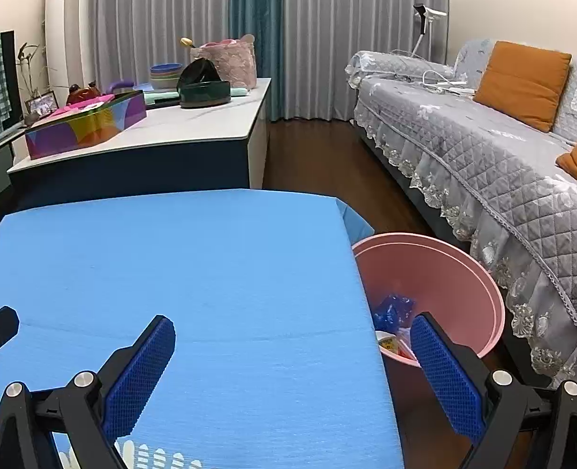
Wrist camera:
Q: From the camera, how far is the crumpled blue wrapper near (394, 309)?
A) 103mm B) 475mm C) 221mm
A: B
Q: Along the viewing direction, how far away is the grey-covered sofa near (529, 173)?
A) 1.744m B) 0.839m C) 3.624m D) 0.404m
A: D
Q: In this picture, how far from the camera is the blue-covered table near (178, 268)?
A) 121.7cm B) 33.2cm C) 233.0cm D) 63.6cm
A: B
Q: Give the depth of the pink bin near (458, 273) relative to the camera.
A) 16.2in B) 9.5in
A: A
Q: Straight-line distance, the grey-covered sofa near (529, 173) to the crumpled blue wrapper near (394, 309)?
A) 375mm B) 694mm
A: A
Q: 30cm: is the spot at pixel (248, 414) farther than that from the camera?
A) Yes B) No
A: B
